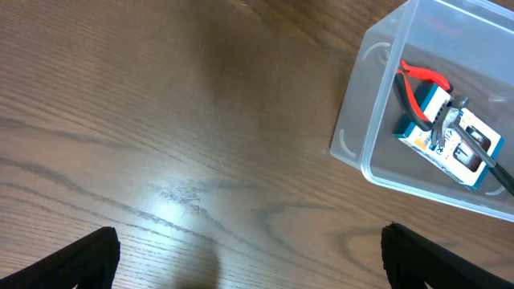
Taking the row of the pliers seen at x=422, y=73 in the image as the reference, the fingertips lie below it.
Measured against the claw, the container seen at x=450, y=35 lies right.
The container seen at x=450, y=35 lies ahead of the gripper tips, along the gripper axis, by 246mm.
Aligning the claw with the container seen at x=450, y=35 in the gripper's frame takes 217mm right and 55mm up.
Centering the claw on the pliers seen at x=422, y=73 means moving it 203mm right and 10mm up.
